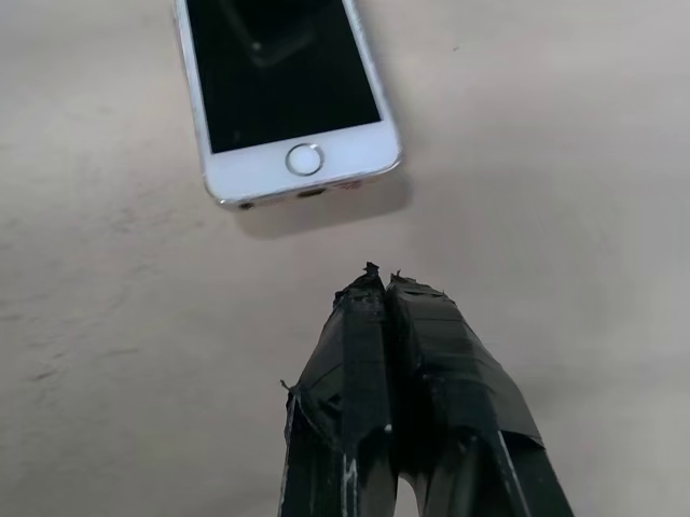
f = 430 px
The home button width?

Probably around 0.011 m.

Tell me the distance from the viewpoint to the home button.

Roughly 0.123 m from the viewpoint.

